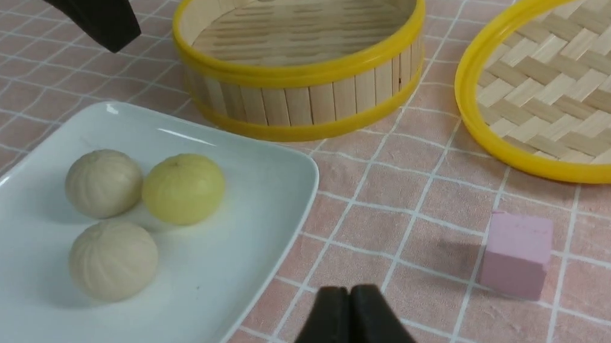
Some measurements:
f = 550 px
1. Need the pink cube located at (515, 260)'s length. No need to be exact. Write numbers in words.
five centimetres
